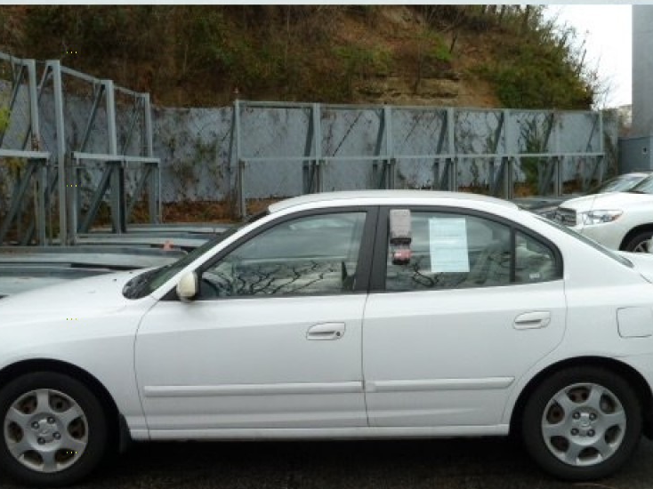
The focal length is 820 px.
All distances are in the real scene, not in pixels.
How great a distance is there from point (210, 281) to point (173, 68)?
1498cm

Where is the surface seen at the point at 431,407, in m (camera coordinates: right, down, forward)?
(0.52, 0.81, 4.08)

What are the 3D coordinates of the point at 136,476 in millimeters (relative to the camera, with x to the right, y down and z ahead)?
(-981, 1201, 4295)

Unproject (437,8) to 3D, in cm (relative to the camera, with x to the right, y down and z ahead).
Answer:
(338, -722, 2467)

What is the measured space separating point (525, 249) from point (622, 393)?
0.85 metres

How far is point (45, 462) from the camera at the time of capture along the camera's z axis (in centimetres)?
416

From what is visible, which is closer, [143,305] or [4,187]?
[143,305]

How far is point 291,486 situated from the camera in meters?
4.15

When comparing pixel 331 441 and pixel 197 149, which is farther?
pixel 197 149

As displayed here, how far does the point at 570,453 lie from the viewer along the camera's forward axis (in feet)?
13.5

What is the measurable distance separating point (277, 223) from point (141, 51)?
47.1ft

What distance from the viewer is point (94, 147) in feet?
48.5

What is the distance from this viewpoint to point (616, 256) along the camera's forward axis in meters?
4.45

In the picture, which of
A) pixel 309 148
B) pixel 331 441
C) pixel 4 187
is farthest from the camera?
pixel 309 148

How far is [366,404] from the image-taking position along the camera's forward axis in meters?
4.07

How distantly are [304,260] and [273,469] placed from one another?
1131 mm

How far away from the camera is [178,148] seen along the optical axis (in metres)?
16.2

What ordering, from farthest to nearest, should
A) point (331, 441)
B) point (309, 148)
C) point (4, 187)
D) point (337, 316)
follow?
1. point (309, 148)
2. point (4, 187)
3. point (331, 441)
4. point (337, 316)

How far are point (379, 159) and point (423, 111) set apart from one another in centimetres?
227

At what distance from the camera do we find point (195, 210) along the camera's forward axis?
641 inches

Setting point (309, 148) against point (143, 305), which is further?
point (309, 148)

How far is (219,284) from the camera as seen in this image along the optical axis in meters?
4.17

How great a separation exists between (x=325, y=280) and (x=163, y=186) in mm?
12512
